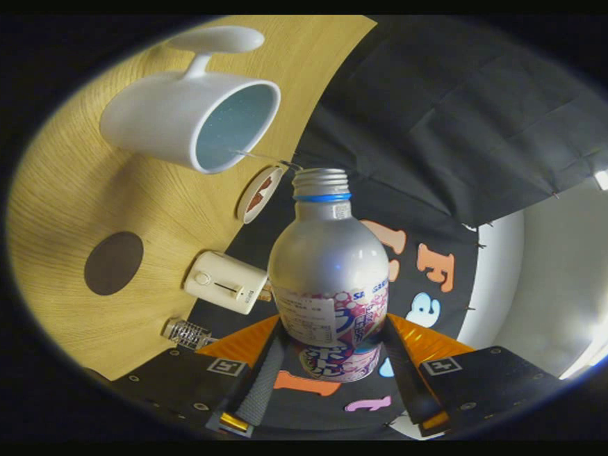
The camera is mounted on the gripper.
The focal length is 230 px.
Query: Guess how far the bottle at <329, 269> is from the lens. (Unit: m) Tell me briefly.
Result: The bottle at <329, 269> sits about 0.097 metres away.
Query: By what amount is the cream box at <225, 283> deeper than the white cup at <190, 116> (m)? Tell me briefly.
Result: Something like 0.395 metres.
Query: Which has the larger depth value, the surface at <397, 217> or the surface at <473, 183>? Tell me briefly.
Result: The surface at <397, 217> is the farther one.
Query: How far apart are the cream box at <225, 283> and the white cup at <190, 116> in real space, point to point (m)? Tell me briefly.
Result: It's about 0.463 metres.
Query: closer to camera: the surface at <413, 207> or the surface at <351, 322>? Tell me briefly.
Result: The surface at <351, 322> is closer.
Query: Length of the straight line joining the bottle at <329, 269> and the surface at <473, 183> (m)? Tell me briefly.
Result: approx 1.061 metres
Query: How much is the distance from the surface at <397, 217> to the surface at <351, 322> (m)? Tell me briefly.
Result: Looks like 1.062 metres.
